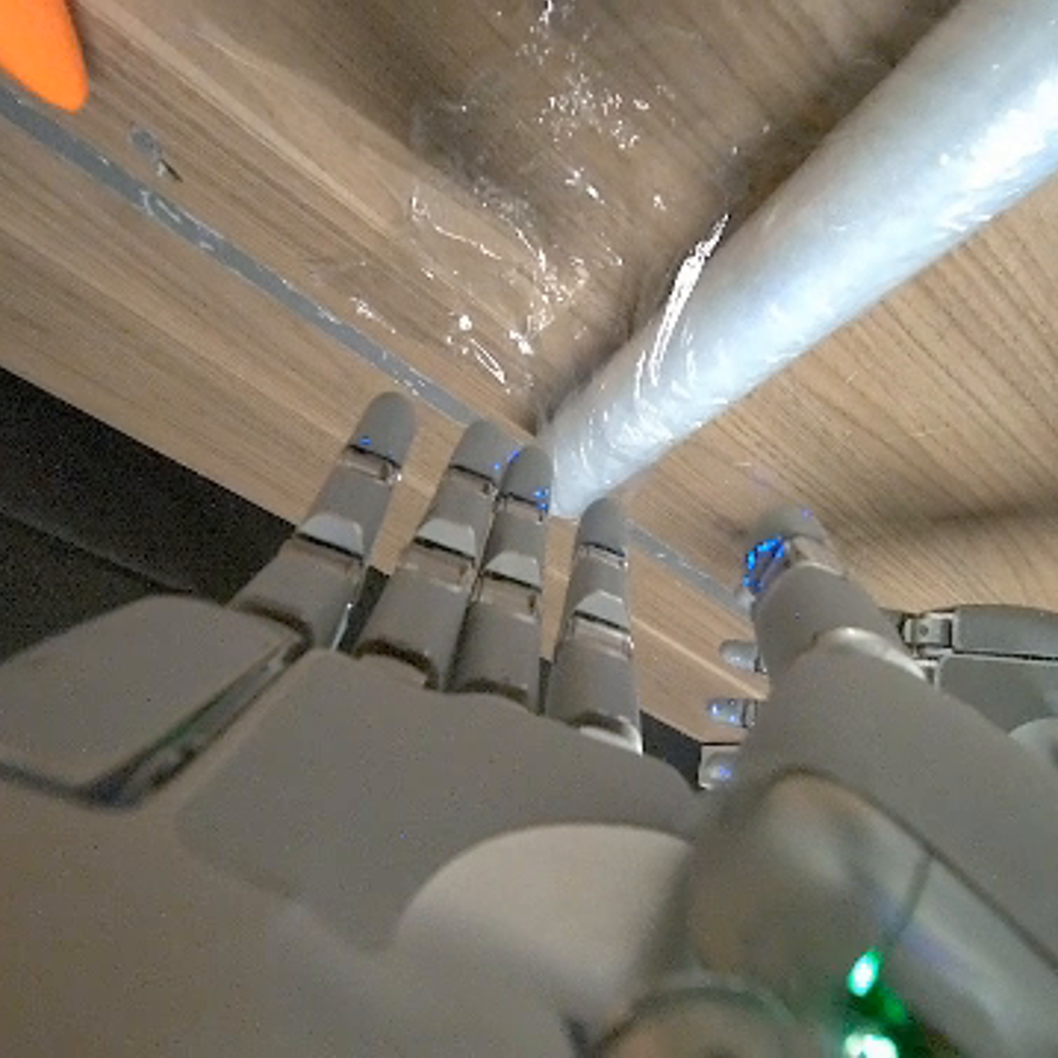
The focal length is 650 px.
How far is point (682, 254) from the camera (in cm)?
24.7
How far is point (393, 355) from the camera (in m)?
0.341
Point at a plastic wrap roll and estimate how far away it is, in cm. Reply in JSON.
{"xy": [1035, 69], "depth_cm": 14.2}
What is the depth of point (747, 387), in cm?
23.3
